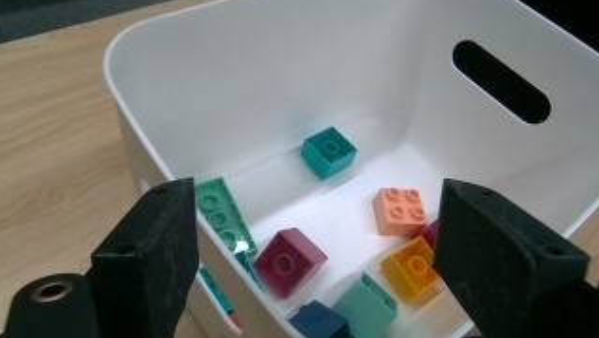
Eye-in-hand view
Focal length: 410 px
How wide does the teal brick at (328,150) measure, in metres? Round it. 0.04 metres
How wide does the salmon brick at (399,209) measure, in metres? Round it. 0.04 metres
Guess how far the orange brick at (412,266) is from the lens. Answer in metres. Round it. 0.29 metres
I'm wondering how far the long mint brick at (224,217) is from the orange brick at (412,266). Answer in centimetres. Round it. 14 centimetres
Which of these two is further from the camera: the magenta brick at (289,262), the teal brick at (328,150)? the teal brick
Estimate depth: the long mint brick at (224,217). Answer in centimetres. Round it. 27 centimetres
